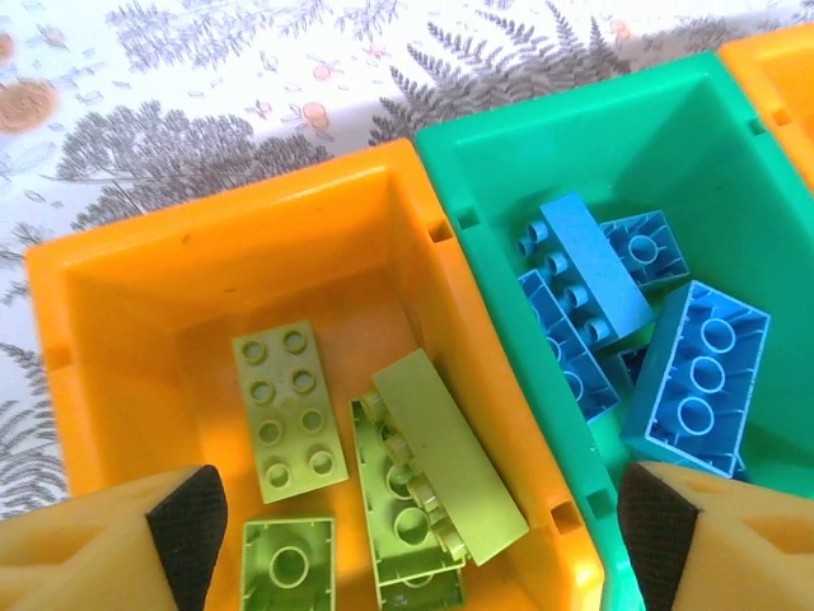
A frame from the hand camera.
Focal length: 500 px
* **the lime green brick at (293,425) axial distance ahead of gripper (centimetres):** 7.8
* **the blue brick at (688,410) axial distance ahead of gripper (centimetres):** 7.2
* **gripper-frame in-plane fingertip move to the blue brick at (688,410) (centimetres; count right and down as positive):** (9.7, 3.8)
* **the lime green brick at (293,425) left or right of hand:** left
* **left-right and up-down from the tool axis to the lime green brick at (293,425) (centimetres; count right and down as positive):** (-4.7, 5.0)
